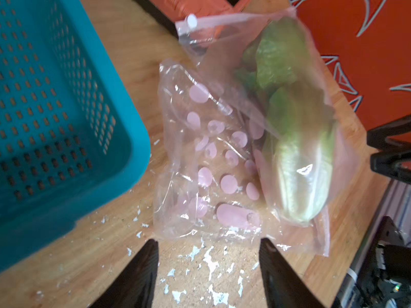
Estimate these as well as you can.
Operator: From this vantage point, how far off is the zipper bag at (198, 160) (cm)?
Robot: 25.6 centimetres
Operator: Which is the more distant of the surface at (377, 13) and the surface at (374, 113)?
Robot: the surface at (374, 113)
Operator: which one is more distant the surface at (314, 147) or the surface at (385, 297)
Robot: the surface at (385, 297)
